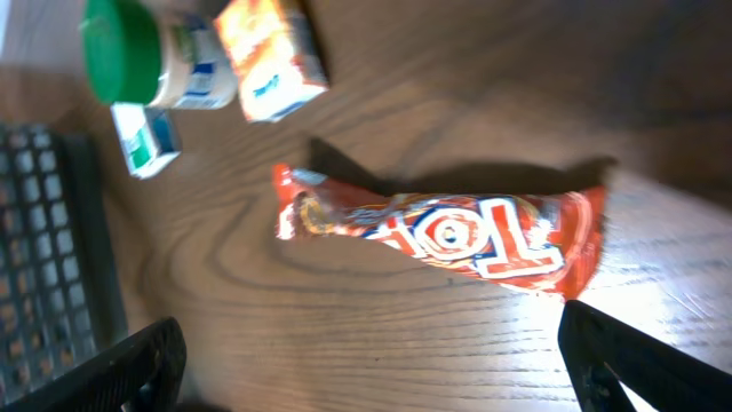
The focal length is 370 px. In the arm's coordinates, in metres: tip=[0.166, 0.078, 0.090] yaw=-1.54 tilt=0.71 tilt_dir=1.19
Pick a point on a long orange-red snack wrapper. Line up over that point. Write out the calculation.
Long orange-red snack wrapper: pixel (519, 242)
Going straight down, the gripper lands at: (481, 263)
Offset right in the picture ≈ 0.014 m
Offset up in the picture ≈ 0.012 m
Picture right, in the arm's axes = (cos(yaw), sin(yaw)) = (cos(-1.54), sin(-1.54)) = (0.031, -1.000)
Picture up, in the arm's axes = (-sin(yaw), cos(yaw)) = (1.000, 0.031)
Move = offset right · picture right + offset up · picture up = 0.014 · (0.031, -1.000) + 0.012 · (1.000, 0.031) = (0.012, -0.014) m
Goal = tip + move = (0.166, 0.078) + (0.012, -0.014) = (0.178, 0.064) m
Distance to move = √(0.012² + (-0.014)²) = 0.018 m
Lined up before moving (within 0.02 m)? 0.018 < 0.02, so yes
